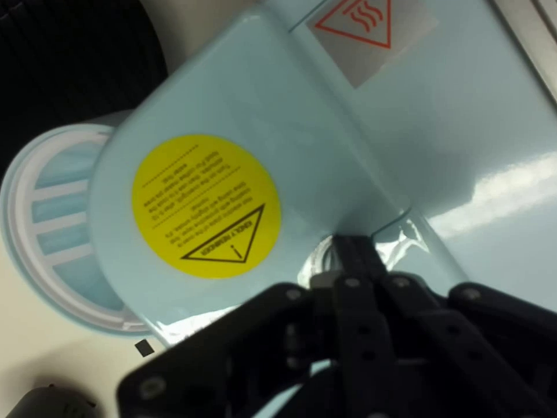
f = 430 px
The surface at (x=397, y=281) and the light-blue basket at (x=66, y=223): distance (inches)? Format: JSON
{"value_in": 7.3}
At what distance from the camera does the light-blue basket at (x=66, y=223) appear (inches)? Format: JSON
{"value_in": 9.2}
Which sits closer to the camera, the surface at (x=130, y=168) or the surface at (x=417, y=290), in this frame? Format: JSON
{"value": "surface at (x=417, y=290)"}
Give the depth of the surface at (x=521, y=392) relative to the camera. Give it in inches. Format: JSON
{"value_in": 3.0}
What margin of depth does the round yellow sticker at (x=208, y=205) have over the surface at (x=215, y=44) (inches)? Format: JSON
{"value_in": 0.9}
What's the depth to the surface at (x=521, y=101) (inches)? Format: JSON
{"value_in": 6.0}
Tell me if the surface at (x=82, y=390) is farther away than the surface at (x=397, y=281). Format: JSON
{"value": true}
